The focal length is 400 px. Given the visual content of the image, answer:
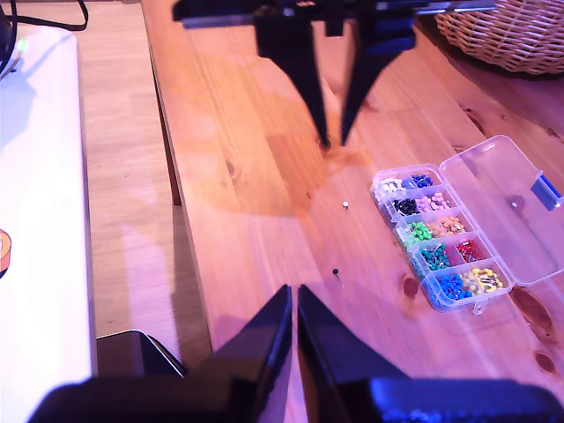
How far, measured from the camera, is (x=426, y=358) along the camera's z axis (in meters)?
0.27

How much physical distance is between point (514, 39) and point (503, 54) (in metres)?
0.02

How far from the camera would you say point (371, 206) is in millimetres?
343

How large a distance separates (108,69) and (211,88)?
1366 mm

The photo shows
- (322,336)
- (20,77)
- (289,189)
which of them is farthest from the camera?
(20,77)

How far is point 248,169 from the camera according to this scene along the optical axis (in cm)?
35.0

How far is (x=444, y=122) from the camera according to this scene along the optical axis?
0.43 metres

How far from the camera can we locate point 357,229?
1.070ft

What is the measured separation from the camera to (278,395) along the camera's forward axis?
0.10 metres

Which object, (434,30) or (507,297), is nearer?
(507,297)

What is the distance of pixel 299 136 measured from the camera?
0.39m

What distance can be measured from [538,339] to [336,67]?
1.115 feet

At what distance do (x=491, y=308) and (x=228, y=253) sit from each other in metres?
0.20

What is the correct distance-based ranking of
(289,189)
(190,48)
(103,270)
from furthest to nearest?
(103,270) > (190,48) > (289,189)

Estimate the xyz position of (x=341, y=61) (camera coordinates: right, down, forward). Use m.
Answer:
(0.064, -0.181, 0.476)

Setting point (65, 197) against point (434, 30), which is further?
point (434, 30)

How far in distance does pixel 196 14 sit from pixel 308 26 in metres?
0.06

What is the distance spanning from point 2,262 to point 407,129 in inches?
14.40

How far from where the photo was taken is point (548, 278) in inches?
12.72

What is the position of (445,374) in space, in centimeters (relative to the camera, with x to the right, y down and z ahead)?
(10.4, 10.6, 26.4)

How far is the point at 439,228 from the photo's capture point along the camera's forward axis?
32.7 cm

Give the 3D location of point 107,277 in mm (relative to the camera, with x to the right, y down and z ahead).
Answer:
(-471, 165, 1043)

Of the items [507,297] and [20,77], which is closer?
[507,297]
